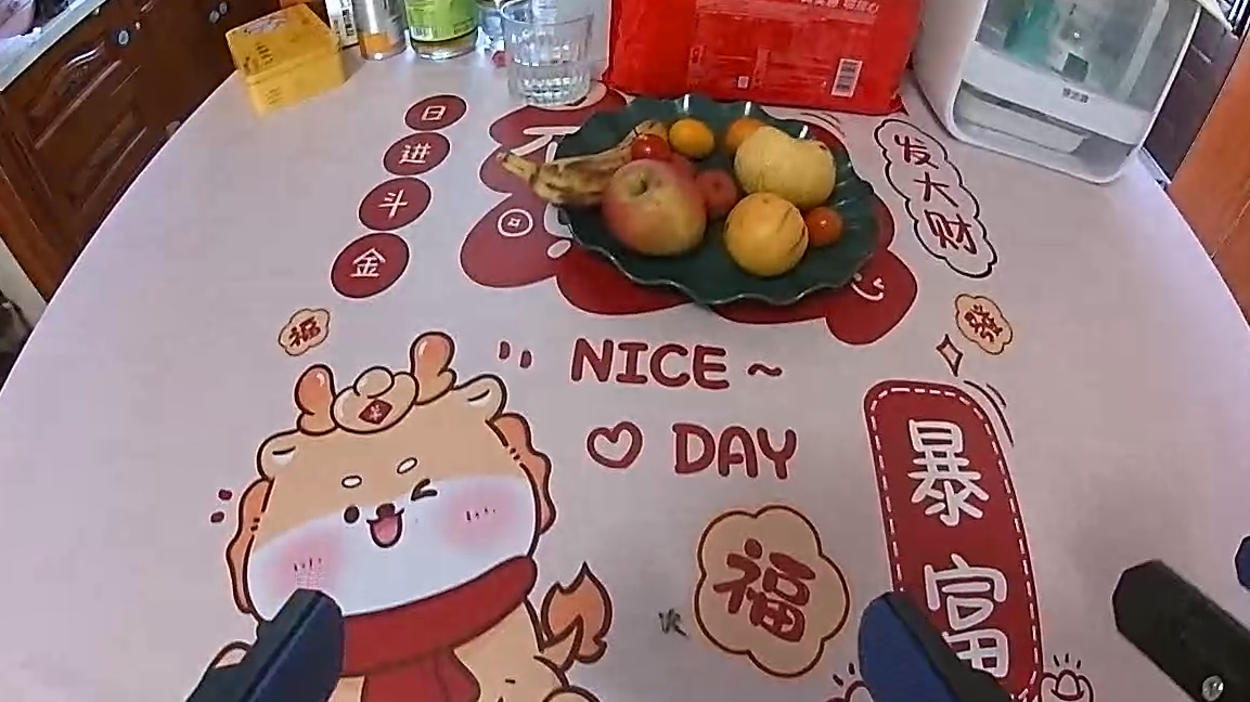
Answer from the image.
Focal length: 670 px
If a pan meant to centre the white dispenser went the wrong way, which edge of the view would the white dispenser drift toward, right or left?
right
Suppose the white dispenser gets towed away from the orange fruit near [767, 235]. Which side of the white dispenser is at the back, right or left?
left
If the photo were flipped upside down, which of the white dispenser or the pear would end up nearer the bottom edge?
the white dispenser
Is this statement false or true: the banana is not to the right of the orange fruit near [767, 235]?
true
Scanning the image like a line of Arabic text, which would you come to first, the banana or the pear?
the pear
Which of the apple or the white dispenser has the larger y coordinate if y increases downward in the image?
the apple
